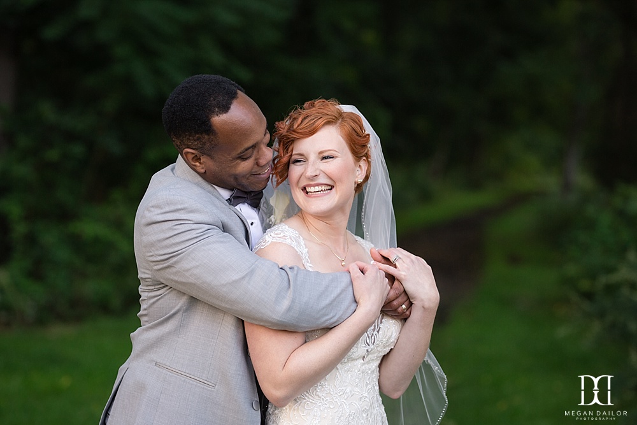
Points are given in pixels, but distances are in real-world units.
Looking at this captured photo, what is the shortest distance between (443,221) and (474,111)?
361 cm

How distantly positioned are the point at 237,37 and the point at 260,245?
5.79 meters

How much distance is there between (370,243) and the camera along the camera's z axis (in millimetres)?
3188

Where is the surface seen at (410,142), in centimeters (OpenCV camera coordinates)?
(196, -150, 1411)

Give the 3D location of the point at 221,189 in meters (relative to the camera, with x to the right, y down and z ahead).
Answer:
(-0.36, -0.09, 2.50)

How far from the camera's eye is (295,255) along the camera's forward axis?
101 inches

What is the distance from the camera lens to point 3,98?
26.9ft

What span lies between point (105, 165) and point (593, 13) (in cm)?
1049

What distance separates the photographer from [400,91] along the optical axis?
13.5 metres

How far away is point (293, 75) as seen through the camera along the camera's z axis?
9.76 meters

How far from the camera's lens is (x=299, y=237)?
8.77ft

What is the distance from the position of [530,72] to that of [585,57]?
3287 millimetres

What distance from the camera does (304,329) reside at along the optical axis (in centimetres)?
227

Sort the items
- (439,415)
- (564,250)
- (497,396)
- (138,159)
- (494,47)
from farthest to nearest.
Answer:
(494,47) → (564,250) → (138,159) → (497,396) → (439,415)

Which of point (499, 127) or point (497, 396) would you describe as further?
point (499, 127)

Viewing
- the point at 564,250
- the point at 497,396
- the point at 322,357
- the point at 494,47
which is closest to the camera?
the point at 322,357

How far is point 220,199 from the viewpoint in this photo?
94.8 inches

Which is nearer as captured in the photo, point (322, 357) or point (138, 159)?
point (322, 357)

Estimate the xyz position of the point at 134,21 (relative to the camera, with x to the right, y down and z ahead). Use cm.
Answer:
(-185, -192, 665)

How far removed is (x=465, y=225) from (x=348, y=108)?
18.0 metres

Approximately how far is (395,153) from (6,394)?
9039 mm

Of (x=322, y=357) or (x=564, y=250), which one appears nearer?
(x=322, y=357)

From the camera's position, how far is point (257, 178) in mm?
2506
